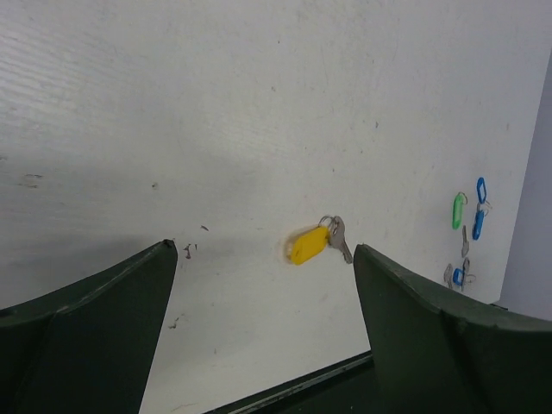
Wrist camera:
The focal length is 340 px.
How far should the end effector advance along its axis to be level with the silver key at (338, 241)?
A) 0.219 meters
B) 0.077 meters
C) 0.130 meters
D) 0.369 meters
B)
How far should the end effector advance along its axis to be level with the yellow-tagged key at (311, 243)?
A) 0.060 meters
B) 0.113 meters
A)
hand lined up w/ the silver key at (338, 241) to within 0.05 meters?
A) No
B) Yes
A)
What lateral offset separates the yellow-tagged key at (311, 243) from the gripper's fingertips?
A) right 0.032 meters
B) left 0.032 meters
A)
